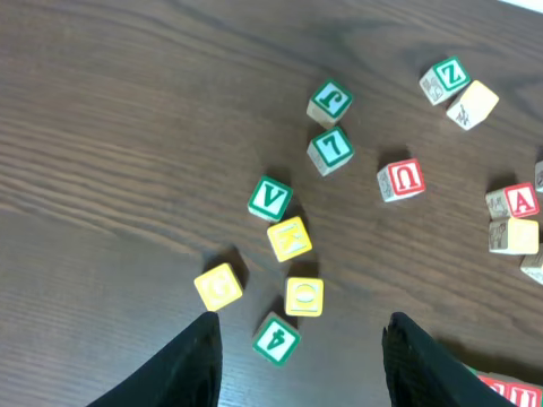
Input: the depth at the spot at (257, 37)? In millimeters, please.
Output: The spot at (257, 37) sits about 372mm away.
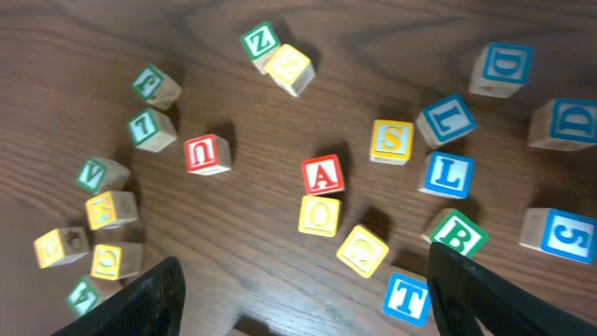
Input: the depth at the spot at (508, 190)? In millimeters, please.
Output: The spot at (508, 190) sits about 240mm away.
